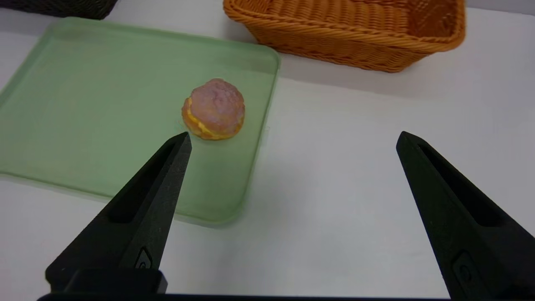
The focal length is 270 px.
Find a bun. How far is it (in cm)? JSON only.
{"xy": [213, 108], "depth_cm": 31.9}
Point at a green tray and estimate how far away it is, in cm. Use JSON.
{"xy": [83, 105], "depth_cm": 38.3}
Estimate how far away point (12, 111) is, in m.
0.381
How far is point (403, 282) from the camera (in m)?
0.288
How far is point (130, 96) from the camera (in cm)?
38.8
